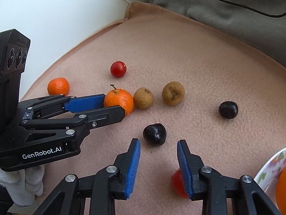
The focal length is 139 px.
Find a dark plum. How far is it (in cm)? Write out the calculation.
Position in the image: (154, 134)
Endpoints: (143, 137), (166, 133)
Apparent size = sqrt((166 - 143)^2 + (137 - 133)^2) = 23 px
Physical size: about 2.5 cm
Distance = focal length * physical size / apparent size = 139 * 2.5 / 23 = 15.1 cm
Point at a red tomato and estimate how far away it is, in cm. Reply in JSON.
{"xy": [177, 183], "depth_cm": 10.6}
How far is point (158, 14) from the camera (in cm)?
28.9
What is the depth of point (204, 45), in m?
0.228
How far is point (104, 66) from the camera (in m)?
0.224
